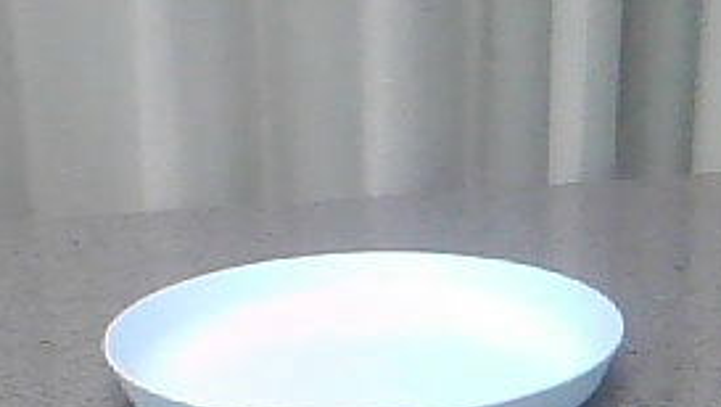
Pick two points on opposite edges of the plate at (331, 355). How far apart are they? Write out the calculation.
Physical span: about 17.6 cm
Edges: (106, 358), (611, 358)
Span in the image = 611 - 106 = 505 px
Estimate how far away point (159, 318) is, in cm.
51.0
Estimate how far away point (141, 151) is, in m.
0.753
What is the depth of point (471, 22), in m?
0.746
